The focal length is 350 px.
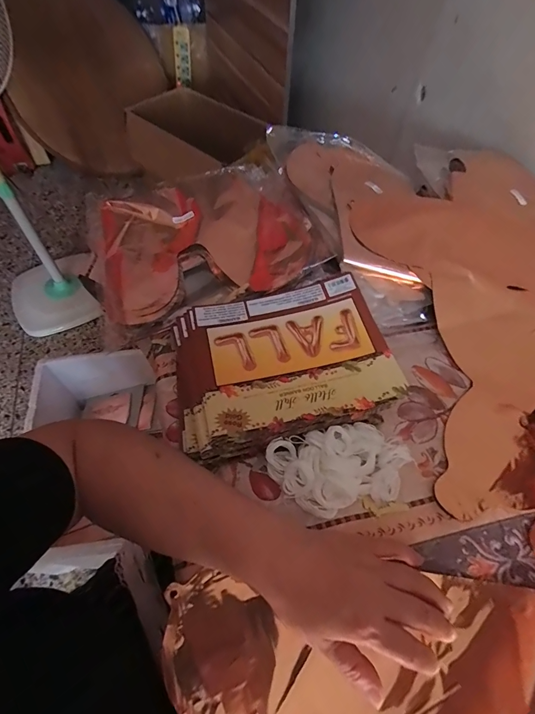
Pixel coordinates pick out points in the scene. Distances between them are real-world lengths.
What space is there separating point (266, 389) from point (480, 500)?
8.99 inches

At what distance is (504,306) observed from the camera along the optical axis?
0.425 metres

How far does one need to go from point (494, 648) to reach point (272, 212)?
20.01 inches

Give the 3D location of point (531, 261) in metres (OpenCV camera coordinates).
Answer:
(0.342, -0.124, 0.457)

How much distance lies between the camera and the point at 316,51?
1.354 metres

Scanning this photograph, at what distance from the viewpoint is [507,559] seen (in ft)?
1.011

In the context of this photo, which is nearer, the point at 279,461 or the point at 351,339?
the point at 279,461

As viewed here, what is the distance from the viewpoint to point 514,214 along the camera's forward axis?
48.8cm

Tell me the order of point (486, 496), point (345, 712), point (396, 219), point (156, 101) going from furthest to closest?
point (156, 101) > point (396, 219) > point (486, 496) > point (345, 712)

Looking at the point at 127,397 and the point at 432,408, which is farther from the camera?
the point at 127,397

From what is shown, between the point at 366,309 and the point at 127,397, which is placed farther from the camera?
the point at 127,397

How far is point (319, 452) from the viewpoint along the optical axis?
1.076 ft

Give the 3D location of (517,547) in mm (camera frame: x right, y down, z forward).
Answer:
(223, 170, 314)

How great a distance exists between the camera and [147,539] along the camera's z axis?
287 millimetres

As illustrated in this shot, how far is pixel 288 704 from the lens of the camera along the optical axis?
257 millimetres

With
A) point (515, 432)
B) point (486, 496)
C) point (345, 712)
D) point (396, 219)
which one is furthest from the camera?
point (396, 219)

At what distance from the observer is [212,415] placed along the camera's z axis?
0.337 metres

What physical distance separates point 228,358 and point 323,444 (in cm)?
13.0

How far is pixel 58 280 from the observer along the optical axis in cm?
128.8

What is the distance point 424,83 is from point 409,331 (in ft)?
1.952

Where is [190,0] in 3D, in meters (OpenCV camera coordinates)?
(-0.341, -1.579, 1.561)

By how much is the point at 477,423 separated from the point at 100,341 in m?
1.176

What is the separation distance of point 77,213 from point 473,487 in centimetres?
166.8
